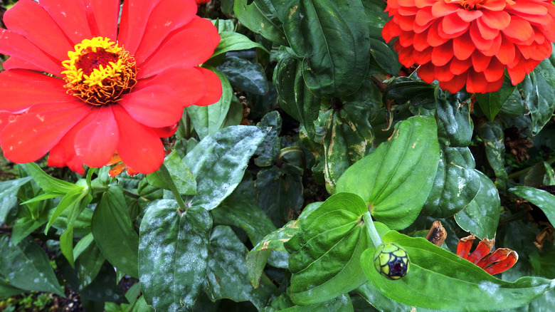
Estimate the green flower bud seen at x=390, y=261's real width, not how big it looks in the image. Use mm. 12 mm
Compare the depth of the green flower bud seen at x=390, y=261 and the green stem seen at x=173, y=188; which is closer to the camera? the green flower bud
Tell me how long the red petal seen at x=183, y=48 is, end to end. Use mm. 32 mm
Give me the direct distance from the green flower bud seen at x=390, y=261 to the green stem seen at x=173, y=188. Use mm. 97 mm
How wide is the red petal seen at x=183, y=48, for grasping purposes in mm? 13 mm
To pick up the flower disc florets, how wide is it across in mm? 25 mm
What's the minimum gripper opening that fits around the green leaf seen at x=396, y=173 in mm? 27 mm
